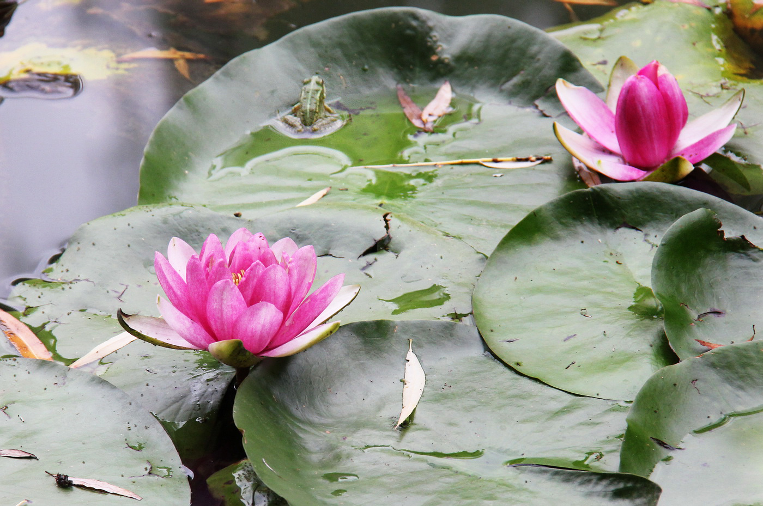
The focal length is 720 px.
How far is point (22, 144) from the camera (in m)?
0.463
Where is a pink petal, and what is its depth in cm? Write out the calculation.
Pixel: (596, 156)
Endpoints: (554, 131), (639, 178)
Span in the image = √((639 - 554)² + (178 - 131)²) = 97 px
Real span ≈ 5.1 cm
Depth = focal length × real span / span in the image = 720 × 5.1 / 97 = 37.9 cm
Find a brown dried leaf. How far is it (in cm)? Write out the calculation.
Pixel: (92, 485)
Endpoints: (45, 471), (142, 498)
Span in the image = √((142 - 45)² + (498 - 471)²) = 101 px
Real span ≈ 3.5 cm
Depth = focal length × real span / span in the image = 720 × 3.5 / 101 = 25.0 cm
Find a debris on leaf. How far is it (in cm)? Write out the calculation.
Pixel: (469, 162)
Endpoints: (361, 166), (551, 160)
Span in the image = √((551 - 361)² + (166 - 160)²) = 190 px
Real span ≈ 10.4 cm
Depth = focal length × real span / span in the image = 720 × 10.4 / 190 = 39.4 cm
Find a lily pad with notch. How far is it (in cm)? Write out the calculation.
Pixel: (379, 129)
Endpoints: (150, 141), (593, 87)
Span in the image = √((593 - 150)² + (141 - 87)²) = 446 px
Real span ≈ 25.7 cm
Depth = focal length × real span / span in the image = 720 × 25.7 / 446 = 41.5 cm
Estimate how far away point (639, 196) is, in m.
0.326
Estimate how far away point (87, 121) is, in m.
0.484
